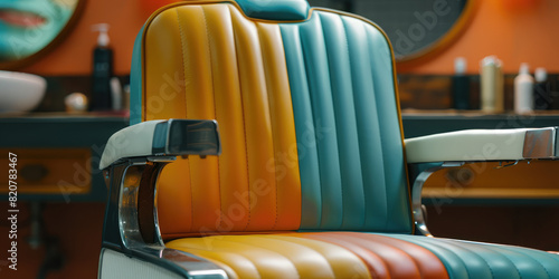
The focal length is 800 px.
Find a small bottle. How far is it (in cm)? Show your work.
Location: (102, 70)
Endpoints: (101, 109), (103, 23)
Apparent size = sqrt((103 - 101)^2 + (109 - 23)^2) = 86 px
Physical size: about 20.0 cm
Depth = focal length * physical size / apparent size = 800 * 20.0 / 86 = 186.0 cm
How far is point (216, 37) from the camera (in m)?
1.093
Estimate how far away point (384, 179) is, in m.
1.120
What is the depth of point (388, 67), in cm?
118.2
